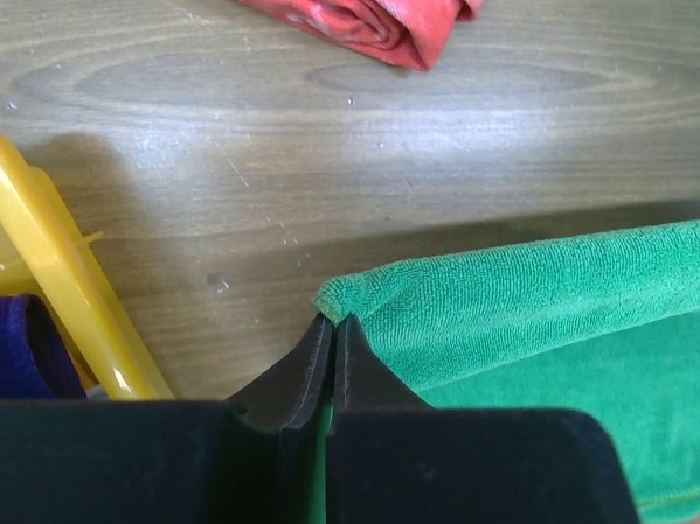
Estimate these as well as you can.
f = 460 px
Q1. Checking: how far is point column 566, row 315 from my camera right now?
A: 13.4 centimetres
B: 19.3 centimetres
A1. B

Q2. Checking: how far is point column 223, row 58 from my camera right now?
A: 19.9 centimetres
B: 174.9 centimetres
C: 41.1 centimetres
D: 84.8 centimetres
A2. A

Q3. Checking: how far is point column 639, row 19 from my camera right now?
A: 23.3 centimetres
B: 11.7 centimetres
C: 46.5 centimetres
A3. A

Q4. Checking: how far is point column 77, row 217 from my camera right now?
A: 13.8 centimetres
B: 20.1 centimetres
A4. B

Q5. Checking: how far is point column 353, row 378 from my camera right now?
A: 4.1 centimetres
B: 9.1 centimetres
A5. B

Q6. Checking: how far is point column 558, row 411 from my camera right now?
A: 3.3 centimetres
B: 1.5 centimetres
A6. A

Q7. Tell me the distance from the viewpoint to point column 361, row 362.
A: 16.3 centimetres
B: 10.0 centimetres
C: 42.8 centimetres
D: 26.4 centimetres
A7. B

